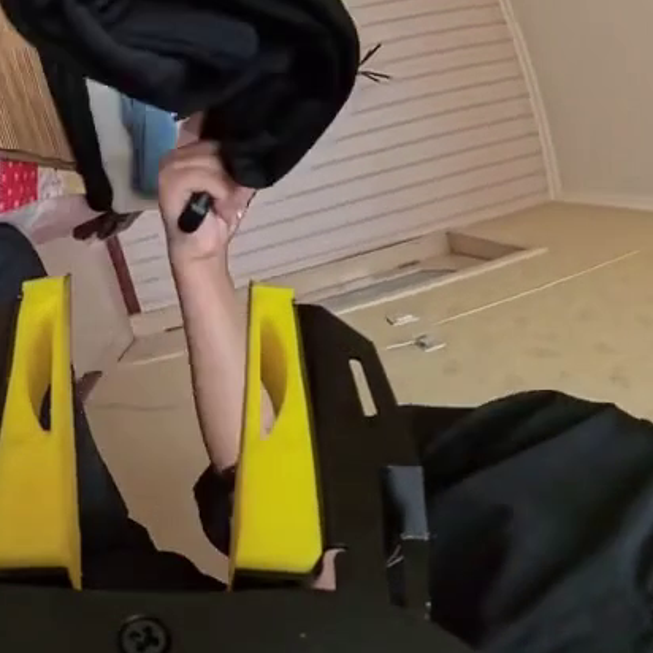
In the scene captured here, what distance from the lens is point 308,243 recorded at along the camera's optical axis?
3.01 m

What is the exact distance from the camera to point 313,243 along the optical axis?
301.3cm

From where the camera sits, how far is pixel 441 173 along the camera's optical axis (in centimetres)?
306.8

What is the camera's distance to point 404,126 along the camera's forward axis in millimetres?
2905

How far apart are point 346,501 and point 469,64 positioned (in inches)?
139.49

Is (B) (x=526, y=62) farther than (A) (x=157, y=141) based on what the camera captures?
Yes

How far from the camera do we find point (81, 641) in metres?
0.04

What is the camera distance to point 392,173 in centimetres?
297.9

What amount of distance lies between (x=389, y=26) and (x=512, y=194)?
147.4cm

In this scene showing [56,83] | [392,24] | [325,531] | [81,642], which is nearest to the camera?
[81,642]

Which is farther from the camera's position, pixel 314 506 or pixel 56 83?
pixel 56 83

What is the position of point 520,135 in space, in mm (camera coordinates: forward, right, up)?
(3149, 1537, 1342)

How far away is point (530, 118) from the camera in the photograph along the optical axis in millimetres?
3132

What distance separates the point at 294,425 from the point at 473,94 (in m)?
3.49

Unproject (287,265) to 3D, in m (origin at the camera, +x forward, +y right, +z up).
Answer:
(3.032, -0.254, 0.408)

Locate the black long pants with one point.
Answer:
[175, 22]

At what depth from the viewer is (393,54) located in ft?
9.00
